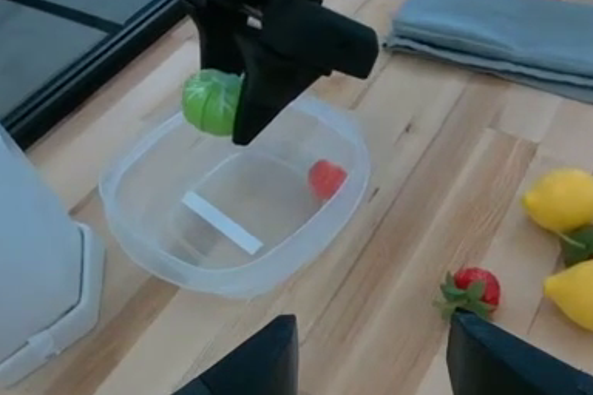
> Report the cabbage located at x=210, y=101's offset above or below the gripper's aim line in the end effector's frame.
1.3 in up
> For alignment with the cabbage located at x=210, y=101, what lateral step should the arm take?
3.4 in left
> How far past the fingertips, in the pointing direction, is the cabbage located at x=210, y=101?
9.7 in
